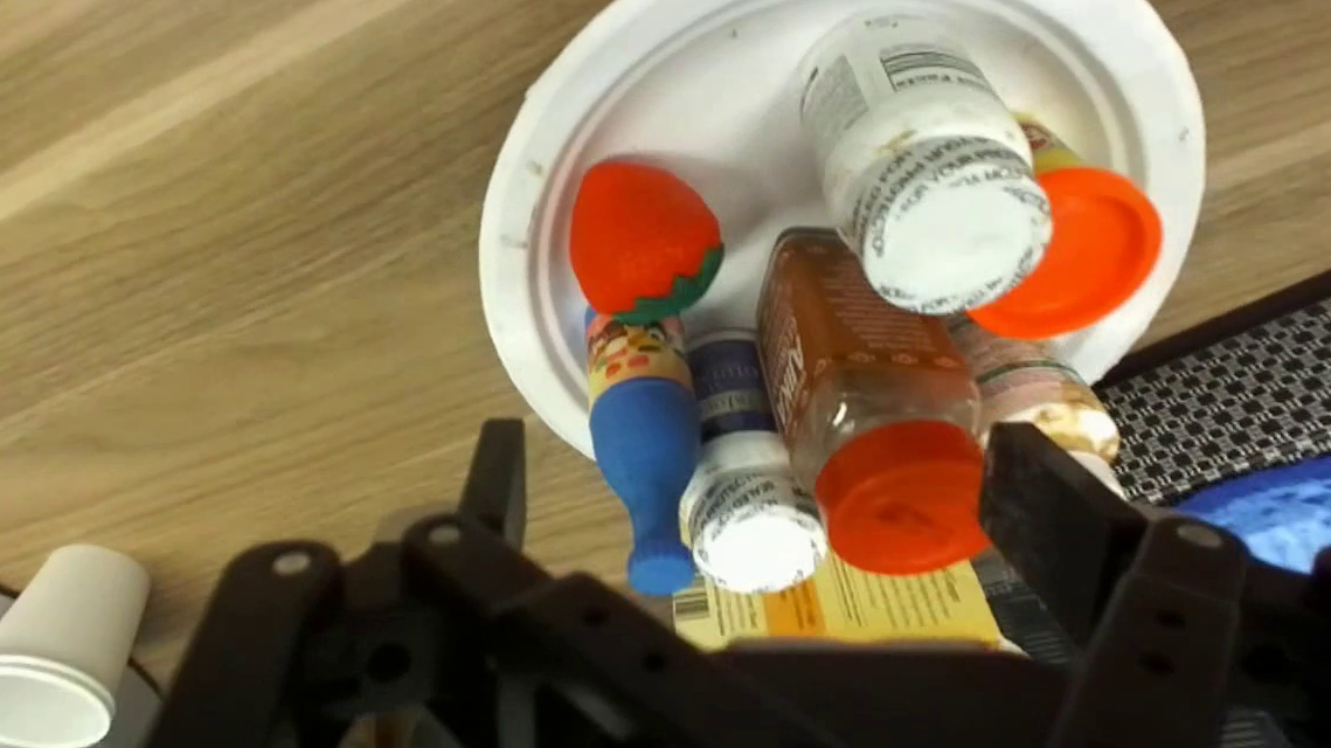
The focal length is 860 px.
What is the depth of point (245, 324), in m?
0.305
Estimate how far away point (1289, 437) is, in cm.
26.2
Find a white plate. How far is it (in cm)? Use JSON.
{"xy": [666, 85], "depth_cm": 24.9}
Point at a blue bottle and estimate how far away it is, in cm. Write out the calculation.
Pixel: (645, 416)
Endpoints: (595, 455), (698, 450)
Apparent size = √((698 − 595)² + (455 − 450)²) = 103 px
Real size ≈ 2.9 cm
Depth = focal length × real size ÷ apparent size = 860 × 2.9 ÷ 103 = 24.2 cm
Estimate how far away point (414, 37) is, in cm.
24.3
